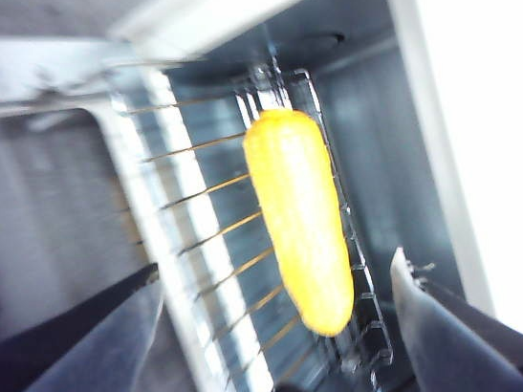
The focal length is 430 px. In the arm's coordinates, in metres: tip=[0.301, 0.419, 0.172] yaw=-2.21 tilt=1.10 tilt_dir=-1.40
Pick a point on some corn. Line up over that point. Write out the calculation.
Corn: pixel (287, 155)
Spot straight below the gripper: (32, 298)
Error right in the picture: about 0.054 m
Error up in the picture: about 0.069 m
Picture right, in the arm's axes = (cos(yaw), sin(yaw)) = (cos(-2.21), sin(-2.21)) = (-0.597, -0.803)
Picture up, in the arm's axes = (-sin(yaw), cos(yaw)) = (0.803, -0.597)
Move = error right * picture right + error up * picture up = 0.054 * (-0.597, -0.803) + 0.069 * (0.803, -0.597) = (0.023, -0.085) m
Goal = tip + move = (0.301, 0.419) + (0.023, -0.085) = (0.324, 0.334) m
Length of the move = sqrt(0.023^2 + (-0.085)^2) = 0.088 m
Lined up already (within 0.02 m)? 0.088 >= 0.02, so no
